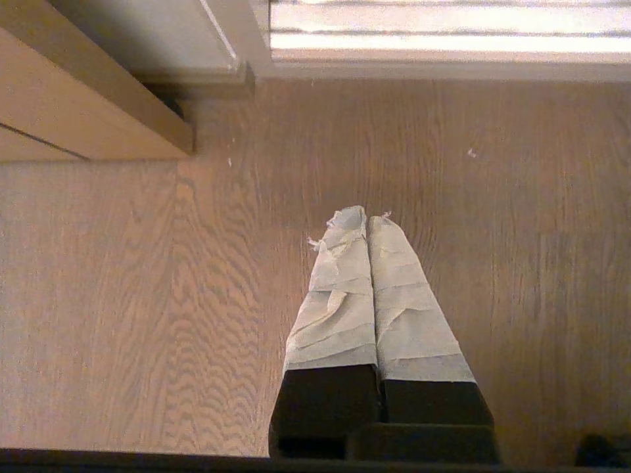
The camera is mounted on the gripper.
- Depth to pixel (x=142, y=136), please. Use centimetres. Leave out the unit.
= 52.6
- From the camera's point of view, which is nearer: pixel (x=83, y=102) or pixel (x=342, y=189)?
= pixel (x=83, y=102)
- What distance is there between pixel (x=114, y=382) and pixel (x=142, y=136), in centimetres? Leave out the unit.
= 37.8
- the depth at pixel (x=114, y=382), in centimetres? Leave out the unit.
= 64.6
